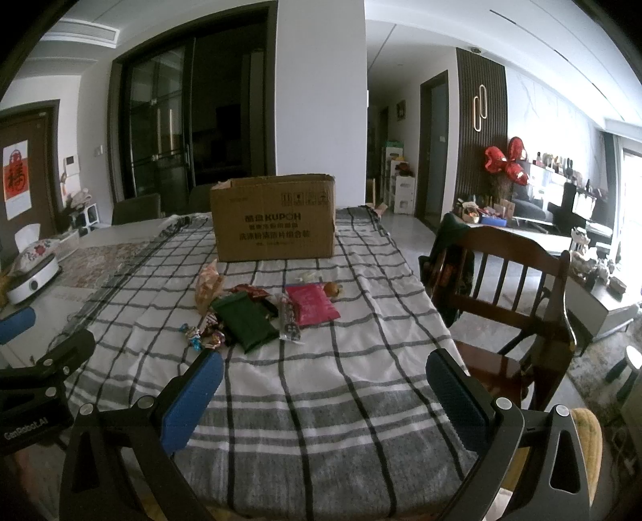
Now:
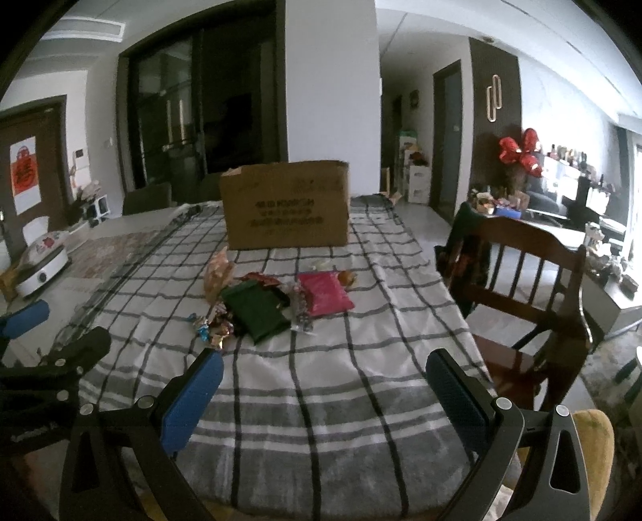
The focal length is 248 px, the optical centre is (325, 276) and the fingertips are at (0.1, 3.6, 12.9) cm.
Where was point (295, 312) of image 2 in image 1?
[283, 322]
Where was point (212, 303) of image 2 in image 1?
[203, 313]
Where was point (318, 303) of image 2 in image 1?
[305, 314]
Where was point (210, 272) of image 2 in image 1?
[201, 284]
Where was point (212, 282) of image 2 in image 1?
[203, 294]
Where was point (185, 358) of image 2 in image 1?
[179, 367]
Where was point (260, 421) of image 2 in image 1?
[252, 425]
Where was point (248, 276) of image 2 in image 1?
[237, 288]
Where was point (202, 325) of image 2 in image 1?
[194, 335]
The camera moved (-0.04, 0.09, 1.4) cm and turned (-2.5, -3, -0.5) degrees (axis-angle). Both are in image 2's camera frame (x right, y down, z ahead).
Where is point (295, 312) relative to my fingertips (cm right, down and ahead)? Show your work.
In image 1: (283, 322)
Lens distortion: small
Without the rotation = (283, 322) rotated by (2.5, 3, 0.5) degrees = (296, 310)
Disparity in y = 310 - 312 = -2 px, too small to triangulate
Depth: about 27.9 cm
Right of the camera: about -3.3 cm
Down from the camera: about 4.2 cm
From the fingertips = (right, down, depth) - fingertips = (-3.3, 4.2, 27.9) - (0.1, 3.6, 12.9) = (-3.4, 0.6, 15.0) cm
Would the fingertips close on that exact spot? no
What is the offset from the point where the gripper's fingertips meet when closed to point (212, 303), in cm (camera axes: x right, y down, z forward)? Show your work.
In image 1: (203, 313)
Lens distortion: small
Without the rotation = (203, 313) rotated by (2.5, 3, 0.5) degrees = (219, 300)
Disparity in x = 219 - 212 = 7 px, too small to triangulate
Depth: about 31.6 cm
Right of the camera: about -15.6 cm
Down from the camera: about 3.7 cm
From the fingertips = (right, down, depth) - fingertips = (-15.6, 3.7, 31.6) - (0.1, 3.6, 12.9) = (-15.7, 0.1, 18.7) cm
Would the fingertips close on that exact spot? no
